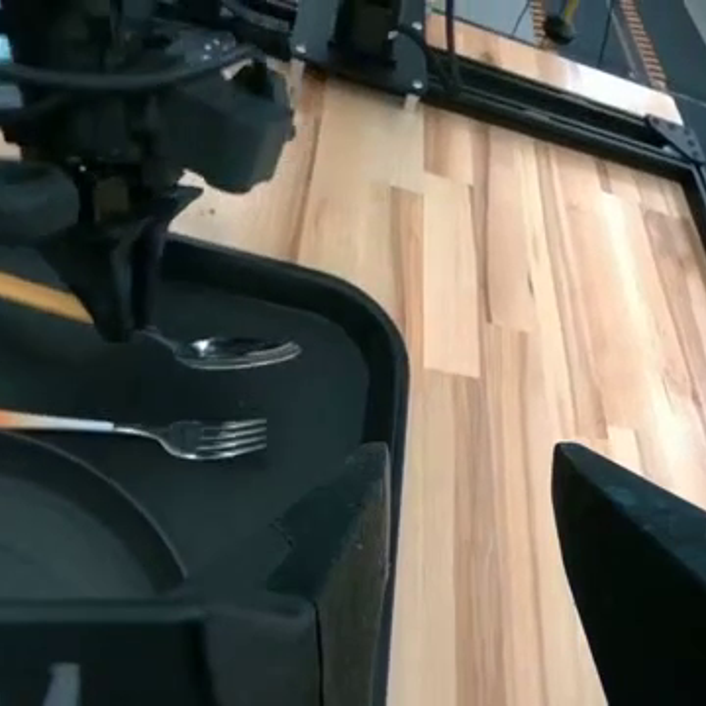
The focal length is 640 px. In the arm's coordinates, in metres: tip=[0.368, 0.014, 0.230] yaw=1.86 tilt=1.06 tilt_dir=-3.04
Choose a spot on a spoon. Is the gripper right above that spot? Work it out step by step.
Spoon: pixel (238, 353)
Where the gripper would land: below the image
Offset right in the image ≈ -0.048 m
Offset up in the image ≈ 0.189 m
Image right, in the arm's axes = (cos(yaw), sin(yaw)) = (cos(1.86), sin(1.86)) = (-0.285, 0.958)
Image up, in the arm's axes = (-sin(yaw), cos(yaw)) = (-0.958, -0.285)
Move = offset right × image right + offset up × image up = -0.048 × (-0.285, 0.958) + 0.189 × (-0.958, -0.285) = (-0.167, -0.100) m
New position = tip + move = (0.368, 0.014) + (-0.167, -0.100) = (0.201, -0.086) m
Length of the move = √((-0.167)² + (-0.100)²) = 0.195 m
Lined up (within 0.02 m)? 0.195 ≥ 0.02, so no
